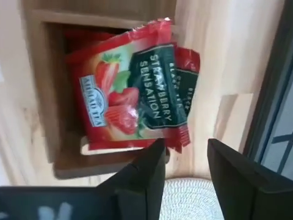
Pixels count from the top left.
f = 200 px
TCP to the red sachet near (127, 91) along tool axis (cm) = 0.6
Hand cam up/down from the tool axis for the red sachet near (127, 91) = up
